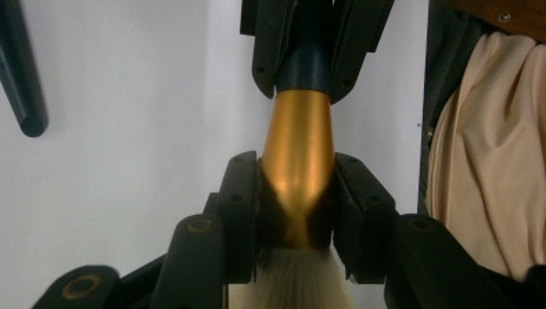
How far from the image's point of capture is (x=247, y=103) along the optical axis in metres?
0.167

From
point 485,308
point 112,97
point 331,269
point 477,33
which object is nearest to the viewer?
point 485,308

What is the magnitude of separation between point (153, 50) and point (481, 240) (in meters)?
0.300

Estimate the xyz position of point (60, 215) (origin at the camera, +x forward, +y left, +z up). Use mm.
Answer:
(142, 104, -30)

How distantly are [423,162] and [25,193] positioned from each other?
0.295 metres

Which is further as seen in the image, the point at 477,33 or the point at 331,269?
the point at 477,33

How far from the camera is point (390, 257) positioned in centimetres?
6.9

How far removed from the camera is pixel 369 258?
71 mm

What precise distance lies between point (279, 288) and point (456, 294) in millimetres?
39

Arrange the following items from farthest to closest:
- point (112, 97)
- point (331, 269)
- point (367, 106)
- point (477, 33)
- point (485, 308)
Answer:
point (477, 33) > point (367, 106) > point (112, 97) > point (331, 269) > point (485, 308)

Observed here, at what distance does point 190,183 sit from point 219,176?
0.051 feet

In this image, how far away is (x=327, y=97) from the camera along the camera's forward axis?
0.086m

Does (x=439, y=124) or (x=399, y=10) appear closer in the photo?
(x=399, y=10)

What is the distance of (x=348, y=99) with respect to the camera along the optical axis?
0.589 ft

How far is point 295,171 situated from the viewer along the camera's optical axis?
7.7 cm

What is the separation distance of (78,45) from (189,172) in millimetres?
85

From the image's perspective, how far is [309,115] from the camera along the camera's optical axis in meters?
0.081

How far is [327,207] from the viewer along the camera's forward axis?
8.0 cm

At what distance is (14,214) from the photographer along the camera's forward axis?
0.452 feet

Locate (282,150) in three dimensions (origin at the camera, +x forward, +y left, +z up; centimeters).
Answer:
(8.0, -0.2, 0.1)

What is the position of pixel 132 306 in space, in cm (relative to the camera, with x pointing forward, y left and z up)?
(5.9, 2.8, -3.1)

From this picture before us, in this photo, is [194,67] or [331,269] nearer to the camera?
[331,269]

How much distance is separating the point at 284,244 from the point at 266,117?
10.3 centimetres
